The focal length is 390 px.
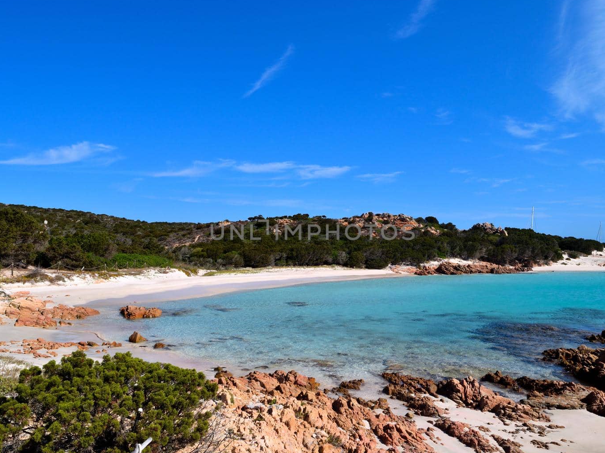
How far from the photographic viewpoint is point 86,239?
33080 mm

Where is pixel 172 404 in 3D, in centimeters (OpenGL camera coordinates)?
(-147, -202, -449)

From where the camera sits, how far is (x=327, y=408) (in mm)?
6561

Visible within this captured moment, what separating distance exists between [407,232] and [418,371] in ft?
216

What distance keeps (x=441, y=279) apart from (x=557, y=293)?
14.2 m

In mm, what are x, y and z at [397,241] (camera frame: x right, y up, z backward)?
(15212, -2526, -62940)

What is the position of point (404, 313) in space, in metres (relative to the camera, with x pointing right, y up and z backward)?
(5.37, -4.57, -20.55)

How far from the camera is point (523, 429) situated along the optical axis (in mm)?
6847

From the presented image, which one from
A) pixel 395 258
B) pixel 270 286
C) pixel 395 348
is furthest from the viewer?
pixel 395 258

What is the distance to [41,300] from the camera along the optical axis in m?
19.2

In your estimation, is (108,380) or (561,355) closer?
(108,380)

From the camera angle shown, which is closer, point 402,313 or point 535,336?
point 535,336

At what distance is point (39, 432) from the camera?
3691 mm

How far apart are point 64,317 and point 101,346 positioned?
5969 millimetres

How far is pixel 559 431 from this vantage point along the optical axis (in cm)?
682

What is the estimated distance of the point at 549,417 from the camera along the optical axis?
293 inches

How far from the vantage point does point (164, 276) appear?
110 feet

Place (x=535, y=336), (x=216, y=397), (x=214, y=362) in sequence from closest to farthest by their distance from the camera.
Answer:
(x=216, y=397) → (x=214, y=362) → (x=535, y=336)

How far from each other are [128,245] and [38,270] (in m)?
17.4

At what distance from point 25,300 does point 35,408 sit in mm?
16014

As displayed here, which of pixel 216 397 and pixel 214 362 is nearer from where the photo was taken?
pixel 216 397

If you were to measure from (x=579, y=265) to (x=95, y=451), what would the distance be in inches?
3175

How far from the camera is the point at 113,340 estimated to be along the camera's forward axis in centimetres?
1298
